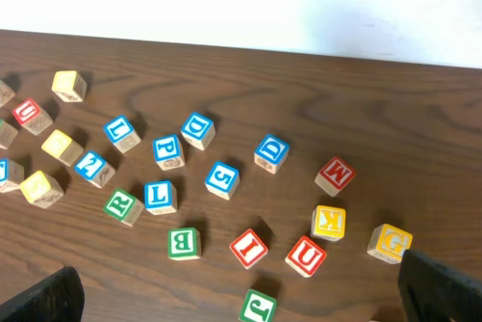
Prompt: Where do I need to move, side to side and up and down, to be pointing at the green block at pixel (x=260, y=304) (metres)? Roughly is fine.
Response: right by 0.03 m and down by 0.17 m

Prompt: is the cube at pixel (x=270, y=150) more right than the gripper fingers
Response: yes

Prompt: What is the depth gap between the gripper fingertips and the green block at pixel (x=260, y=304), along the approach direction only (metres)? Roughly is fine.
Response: 0.15 m

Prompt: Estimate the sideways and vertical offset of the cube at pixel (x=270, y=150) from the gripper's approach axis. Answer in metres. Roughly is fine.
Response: right by 0.04 m and down by 0.06 m

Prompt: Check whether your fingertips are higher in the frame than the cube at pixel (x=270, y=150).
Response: no

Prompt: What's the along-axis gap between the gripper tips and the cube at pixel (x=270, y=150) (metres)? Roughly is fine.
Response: 0.27 m

